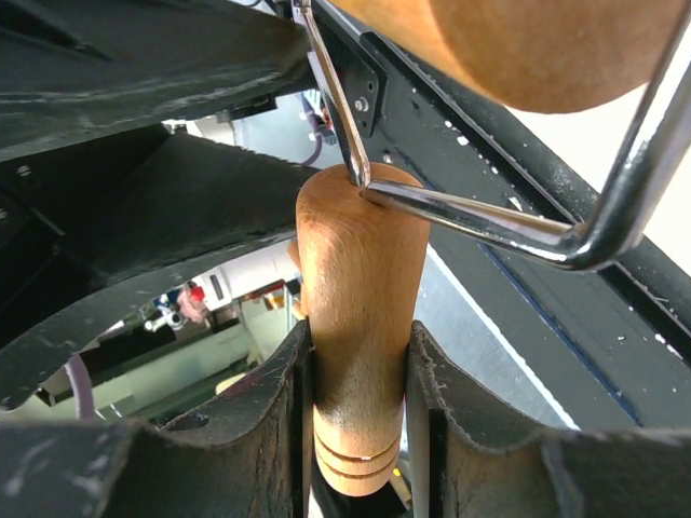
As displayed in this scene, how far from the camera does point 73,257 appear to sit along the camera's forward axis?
0.14 metres

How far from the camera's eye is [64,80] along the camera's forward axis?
3.68 inches

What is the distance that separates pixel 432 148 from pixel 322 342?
0.29 meters

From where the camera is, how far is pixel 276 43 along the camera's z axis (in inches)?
3.63

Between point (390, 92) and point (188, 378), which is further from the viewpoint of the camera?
point (188, 378)

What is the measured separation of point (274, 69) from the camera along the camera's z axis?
0.09m

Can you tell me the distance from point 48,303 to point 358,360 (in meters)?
0.09

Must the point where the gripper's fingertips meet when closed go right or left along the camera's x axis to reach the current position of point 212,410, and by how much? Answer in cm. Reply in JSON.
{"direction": "left", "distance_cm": 2.9}

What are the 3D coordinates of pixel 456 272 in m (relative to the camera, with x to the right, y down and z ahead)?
(0.097, 0.012, 0.402)

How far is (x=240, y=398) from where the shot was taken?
85mm

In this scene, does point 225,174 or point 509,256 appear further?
point 509,256

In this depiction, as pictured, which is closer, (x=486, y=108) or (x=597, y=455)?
(x=597, y=455)

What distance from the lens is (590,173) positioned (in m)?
0.26

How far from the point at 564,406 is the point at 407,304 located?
294 mm

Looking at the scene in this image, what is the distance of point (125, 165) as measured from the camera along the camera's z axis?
0.516 feet

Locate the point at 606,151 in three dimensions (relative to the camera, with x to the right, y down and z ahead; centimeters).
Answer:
(14.1, -5.8, 24.3)

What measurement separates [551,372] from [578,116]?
189 millimetres

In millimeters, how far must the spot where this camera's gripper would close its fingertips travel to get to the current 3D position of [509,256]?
224

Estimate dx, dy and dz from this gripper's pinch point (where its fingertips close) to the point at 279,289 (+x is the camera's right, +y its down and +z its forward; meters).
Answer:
(-0.120, 0.032, 0.670)

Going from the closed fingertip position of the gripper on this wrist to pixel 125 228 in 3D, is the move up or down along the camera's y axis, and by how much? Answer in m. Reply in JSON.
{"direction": "up", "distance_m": 0.031}

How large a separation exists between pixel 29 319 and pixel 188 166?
0.206 ft

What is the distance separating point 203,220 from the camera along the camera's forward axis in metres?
0.14

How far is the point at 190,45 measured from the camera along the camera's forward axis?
0.310 ft

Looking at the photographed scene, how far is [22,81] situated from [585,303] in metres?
0.30

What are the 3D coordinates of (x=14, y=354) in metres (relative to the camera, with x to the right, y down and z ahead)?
(-0.092, 0.027, 0.135)

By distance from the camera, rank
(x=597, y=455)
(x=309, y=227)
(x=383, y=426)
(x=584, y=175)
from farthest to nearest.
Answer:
(x=584, y=175) → (x=383, y=426) → (x=309, y=227) → (x=597, y=455)

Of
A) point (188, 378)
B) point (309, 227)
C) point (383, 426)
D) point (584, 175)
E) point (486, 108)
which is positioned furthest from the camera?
point (188, 378)
